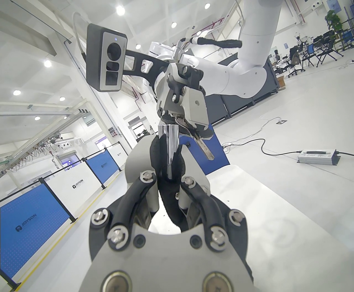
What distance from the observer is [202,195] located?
7.9 centimetres

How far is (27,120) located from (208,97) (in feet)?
23.493

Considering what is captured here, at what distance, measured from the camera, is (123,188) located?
3.231 m

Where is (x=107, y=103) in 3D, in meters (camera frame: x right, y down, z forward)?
(-2.807, -2.024, 5.948)

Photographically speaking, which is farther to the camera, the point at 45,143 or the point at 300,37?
the point at 45,143

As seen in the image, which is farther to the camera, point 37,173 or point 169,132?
point 37,173

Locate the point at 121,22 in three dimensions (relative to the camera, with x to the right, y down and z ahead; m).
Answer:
(-1.713, -4.547, 4.477)

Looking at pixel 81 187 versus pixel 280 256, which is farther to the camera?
pixel 81 187

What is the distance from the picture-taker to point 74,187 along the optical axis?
327.7cm

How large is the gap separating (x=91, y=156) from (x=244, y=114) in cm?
503.5

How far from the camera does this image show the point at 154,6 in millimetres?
4466

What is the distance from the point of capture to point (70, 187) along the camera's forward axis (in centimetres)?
314.5

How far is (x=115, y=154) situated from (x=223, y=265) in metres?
6.272

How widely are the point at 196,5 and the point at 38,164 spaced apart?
9.531 m

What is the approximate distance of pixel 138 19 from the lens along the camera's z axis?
184.20 inches

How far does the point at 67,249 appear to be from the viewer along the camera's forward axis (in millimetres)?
1842

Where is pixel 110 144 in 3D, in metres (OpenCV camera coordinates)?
(-3.122, -0.203, 6.940)

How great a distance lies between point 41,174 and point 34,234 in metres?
4.677

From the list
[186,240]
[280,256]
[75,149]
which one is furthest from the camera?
[75,149]

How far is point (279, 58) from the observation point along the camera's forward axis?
17.035ft

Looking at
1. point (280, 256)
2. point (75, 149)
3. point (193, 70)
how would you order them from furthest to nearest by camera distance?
point (75, 149) > point (280, 256) > point (193, 70)

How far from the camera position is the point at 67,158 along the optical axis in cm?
656.7

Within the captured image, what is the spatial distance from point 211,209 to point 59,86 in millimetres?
7329
